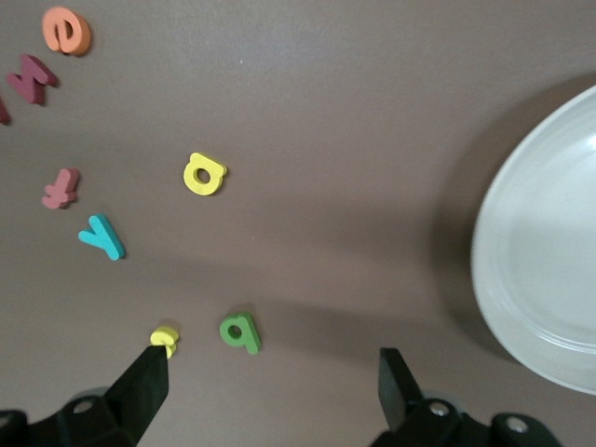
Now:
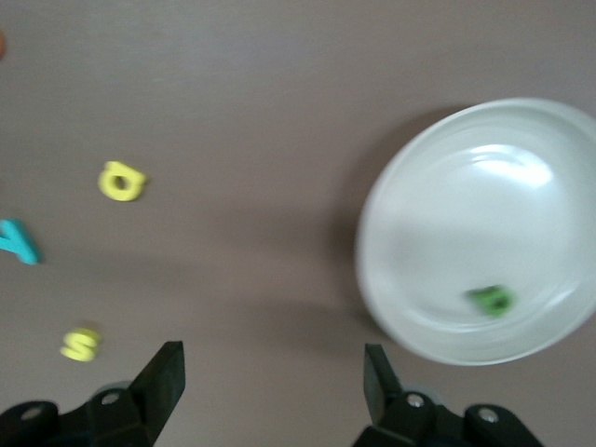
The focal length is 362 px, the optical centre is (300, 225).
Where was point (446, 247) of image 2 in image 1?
[581, 250]
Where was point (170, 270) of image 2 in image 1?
[252, 270]
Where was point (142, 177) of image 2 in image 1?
[223, 169]
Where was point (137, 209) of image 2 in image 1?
[218, 204]
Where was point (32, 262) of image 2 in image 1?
[117, 258]
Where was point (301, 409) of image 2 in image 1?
hidden
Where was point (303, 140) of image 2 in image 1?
[403, 123]
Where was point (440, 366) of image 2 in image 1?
[566, 394]
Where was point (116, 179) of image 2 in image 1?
[198, 171]
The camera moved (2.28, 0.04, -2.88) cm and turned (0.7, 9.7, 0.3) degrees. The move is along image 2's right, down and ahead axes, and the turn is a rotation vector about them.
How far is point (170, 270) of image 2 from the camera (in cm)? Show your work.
In image 1: (252, 270)
Lens distortion: small
Without the rotation = (252, 270) rotated by (-0.7, -9.7, -0.3) degrees = (188, 277)
Disparity in x = 188 − 170 = 18 px
Pixels from centre = 188 − 300 = -112 px
Depth = (focal length × move right − pixels from centre × move ahead) / disparity = (362 × 2.28 − (-112) × (-2.88)) / 18 = (825.36 − 322.56) / 18 = 502.8 / 18 = 27.9 cm
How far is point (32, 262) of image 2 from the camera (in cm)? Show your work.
In image 1: (117, 258)
Lens distortion: small
Without the rotation = (117, 258) rotated by (-0.7, -9.7, -0.3) degrees = (32, 268)
Disparity in y = 268 − 262 = 6 px, too small to triangulate
Depth by eye ≈ 26.1 cm
